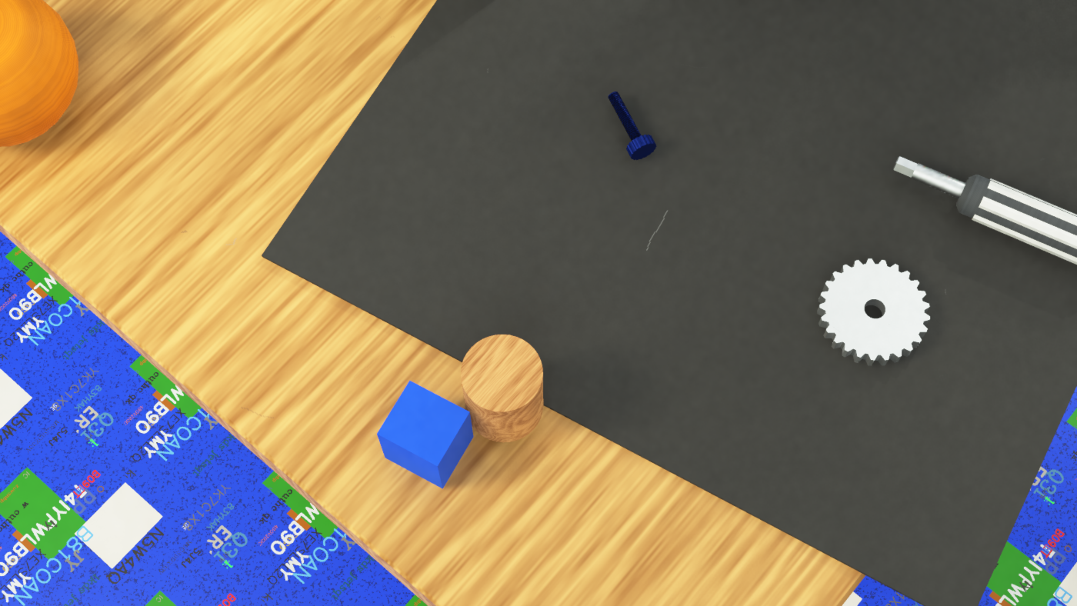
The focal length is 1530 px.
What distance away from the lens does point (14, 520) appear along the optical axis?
1.336m

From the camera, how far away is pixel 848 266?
2.461 feet

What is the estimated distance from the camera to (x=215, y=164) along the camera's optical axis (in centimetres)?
78.5

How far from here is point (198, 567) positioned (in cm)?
131.8

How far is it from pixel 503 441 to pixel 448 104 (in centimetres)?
18.5

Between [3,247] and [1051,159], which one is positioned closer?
[1051,159]

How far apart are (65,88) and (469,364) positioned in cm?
25.2

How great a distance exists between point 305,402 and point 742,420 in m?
0.209

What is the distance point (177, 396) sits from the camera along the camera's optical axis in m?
1.378

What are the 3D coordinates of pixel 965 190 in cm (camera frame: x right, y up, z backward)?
(21.0, 5.5, -75.3)

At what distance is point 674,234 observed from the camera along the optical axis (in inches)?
30.16

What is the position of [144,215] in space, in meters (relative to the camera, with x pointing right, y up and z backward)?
(-0.199, 0.044, -0.774)

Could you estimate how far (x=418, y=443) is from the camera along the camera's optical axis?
2.259ft

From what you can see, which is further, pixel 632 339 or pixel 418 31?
pixel 418 31

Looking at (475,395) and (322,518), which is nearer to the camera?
(475,395)

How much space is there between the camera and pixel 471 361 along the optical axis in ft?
2.272

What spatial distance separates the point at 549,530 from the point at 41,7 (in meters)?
0.356
